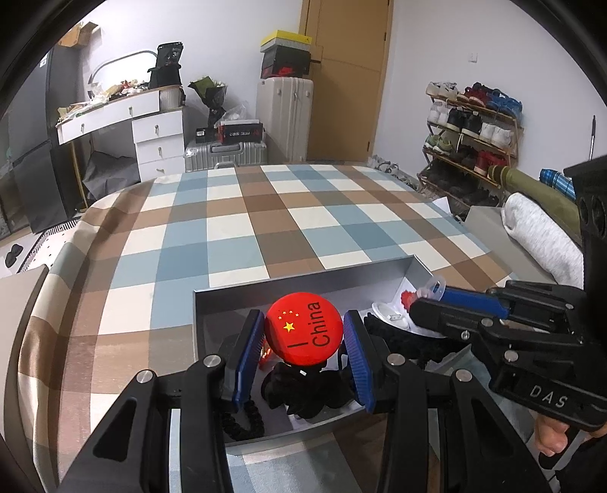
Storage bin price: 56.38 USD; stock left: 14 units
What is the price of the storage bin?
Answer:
56.38 USD
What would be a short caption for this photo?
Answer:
Robot gripper picking up a badge
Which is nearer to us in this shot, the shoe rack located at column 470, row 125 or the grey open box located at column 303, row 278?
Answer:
That's the grey open box.
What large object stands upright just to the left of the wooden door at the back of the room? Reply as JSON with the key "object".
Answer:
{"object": "suitcase"}
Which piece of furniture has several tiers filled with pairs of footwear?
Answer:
A shoe rack
